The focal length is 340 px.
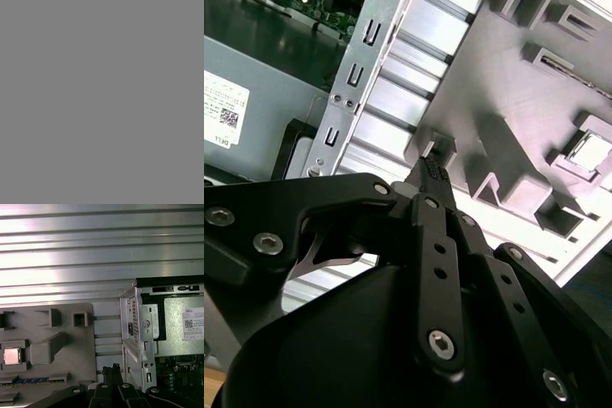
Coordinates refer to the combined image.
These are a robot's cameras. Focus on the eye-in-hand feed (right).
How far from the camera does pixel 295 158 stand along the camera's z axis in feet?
0.661

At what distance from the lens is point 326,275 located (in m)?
0.458

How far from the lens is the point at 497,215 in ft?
1.399

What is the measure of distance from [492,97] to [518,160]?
11.3 cm

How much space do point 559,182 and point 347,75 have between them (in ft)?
0.994

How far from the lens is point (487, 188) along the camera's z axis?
38.8cm

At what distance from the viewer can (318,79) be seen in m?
0.202

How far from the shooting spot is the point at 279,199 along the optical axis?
0.089 meters

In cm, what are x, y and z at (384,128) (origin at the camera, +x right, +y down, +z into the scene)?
(-2.5, -8.3, 36.7)

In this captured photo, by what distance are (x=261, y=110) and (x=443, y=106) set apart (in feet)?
0.659

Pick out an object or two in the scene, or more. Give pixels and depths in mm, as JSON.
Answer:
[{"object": "cpu", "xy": [594, 152], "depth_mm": 356}]

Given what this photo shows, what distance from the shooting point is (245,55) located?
0.597ft

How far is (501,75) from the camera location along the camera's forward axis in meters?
0.330

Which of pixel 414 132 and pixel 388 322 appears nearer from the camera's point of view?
pixel 388 322

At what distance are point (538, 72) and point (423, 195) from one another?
10.48 inches

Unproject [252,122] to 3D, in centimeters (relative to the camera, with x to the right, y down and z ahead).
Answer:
(-9.4, -4.9, 20.1)

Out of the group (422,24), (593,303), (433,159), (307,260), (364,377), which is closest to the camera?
(364,377)
